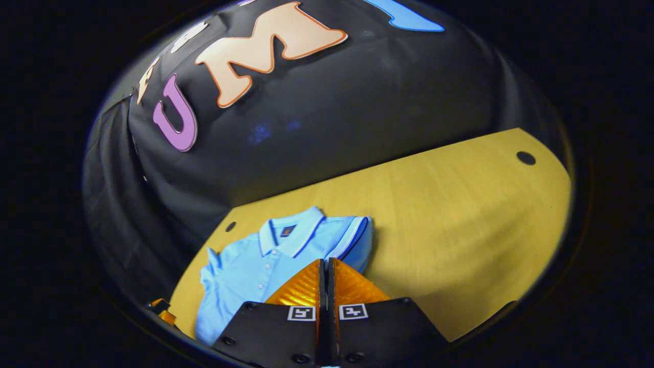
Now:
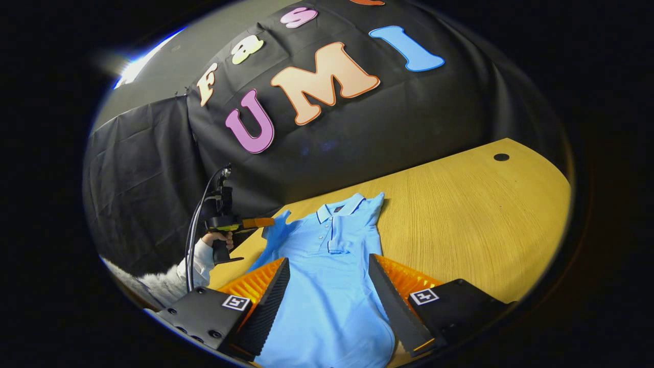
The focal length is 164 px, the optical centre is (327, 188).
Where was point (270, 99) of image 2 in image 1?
[191, 82]
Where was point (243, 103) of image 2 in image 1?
[165, 92]
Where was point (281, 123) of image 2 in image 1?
[203, 109]
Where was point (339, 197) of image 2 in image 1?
[293, 207]
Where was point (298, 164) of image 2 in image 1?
[232, 162]
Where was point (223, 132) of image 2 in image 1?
[154, 130]
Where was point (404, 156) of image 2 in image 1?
[383, 143]
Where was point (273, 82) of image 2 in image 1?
[197, 59]
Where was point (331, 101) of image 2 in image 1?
[267, 67]
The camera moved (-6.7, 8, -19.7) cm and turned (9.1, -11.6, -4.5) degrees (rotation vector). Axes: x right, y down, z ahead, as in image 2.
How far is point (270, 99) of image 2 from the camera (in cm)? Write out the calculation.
In image 1: (191, 82)
Lens distortion: too large to triangulate
Estimated depth: about 56.8 cm
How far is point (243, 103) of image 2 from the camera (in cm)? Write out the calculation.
In image 1: (165, 92)
Lens distortion: too large to triangulate
Estimated depth: about 58.5 cm
